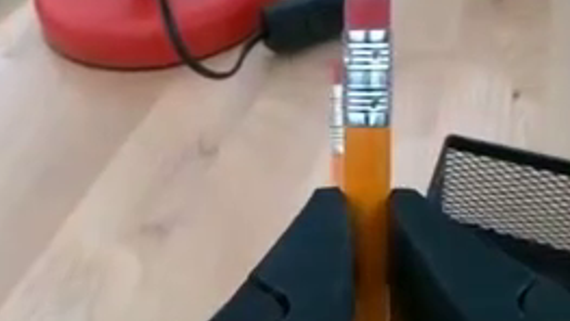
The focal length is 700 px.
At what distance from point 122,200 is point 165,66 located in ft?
0.308

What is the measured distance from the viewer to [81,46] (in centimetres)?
37.4

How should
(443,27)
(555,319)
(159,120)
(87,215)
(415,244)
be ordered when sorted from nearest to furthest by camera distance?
(555,319), (415,244), (87,215), (159,120), (443,27)

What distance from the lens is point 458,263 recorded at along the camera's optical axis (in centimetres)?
7.9

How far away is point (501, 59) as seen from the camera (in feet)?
1.171

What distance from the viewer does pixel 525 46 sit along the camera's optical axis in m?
0.364

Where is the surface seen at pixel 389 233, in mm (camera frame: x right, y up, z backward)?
(15, -10, -100)

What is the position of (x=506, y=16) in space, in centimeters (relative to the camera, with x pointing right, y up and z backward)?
(12.5, 8.1, -38.6)

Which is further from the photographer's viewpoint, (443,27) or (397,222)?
(443,27)

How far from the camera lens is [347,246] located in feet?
0.278

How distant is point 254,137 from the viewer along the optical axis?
33.1 centimetres

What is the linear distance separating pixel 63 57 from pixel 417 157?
0.207 meters

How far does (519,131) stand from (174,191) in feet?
0.518

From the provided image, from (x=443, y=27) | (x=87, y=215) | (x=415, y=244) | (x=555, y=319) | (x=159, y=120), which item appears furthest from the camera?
(x=443, y=27)

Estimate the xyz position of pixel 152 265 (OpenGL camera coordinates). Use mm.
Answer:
(-52, -41, -283)

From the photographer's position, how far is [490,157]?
0.800 ft

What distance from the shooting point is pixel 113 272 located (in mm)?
283

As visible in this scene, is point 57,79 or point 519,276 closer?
point 519,276

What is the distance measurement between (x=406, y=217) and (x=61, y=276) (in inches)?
8.60

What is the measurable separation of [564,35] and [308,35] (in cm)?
13.7

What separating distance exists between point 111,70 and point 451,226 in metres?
0.316

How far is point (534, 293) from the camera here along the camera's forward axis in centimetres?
7.1

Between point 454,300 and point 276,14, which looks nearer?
point 454,300
